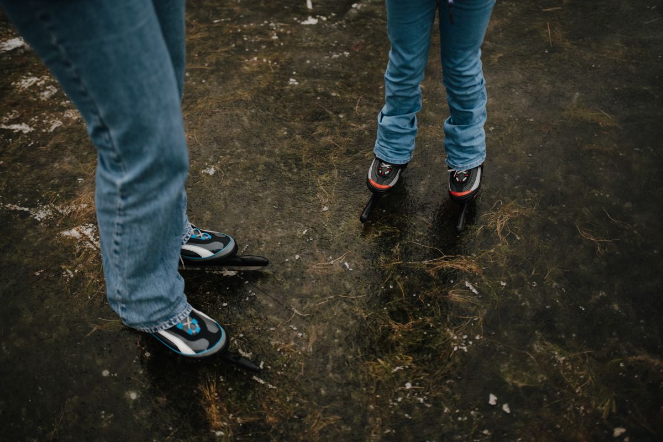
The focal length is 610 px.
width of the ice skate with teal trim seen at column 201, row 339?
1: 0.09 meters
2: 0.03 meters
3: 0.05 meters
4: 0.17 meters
1
